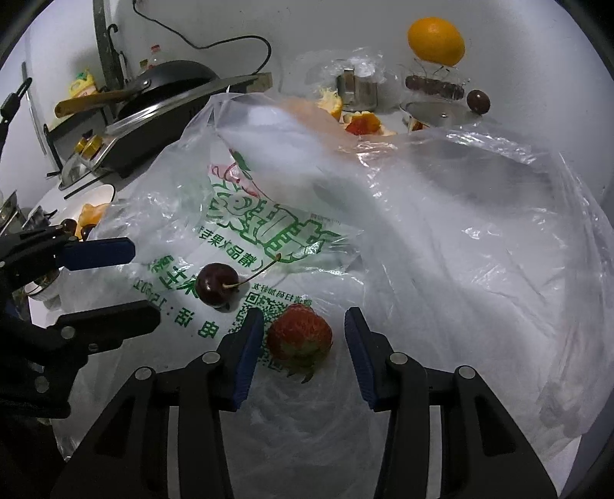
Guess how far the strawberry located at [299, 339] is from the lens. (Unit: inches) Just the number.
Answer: 4.0
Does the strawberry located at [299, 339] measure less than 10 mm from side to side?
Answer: No.
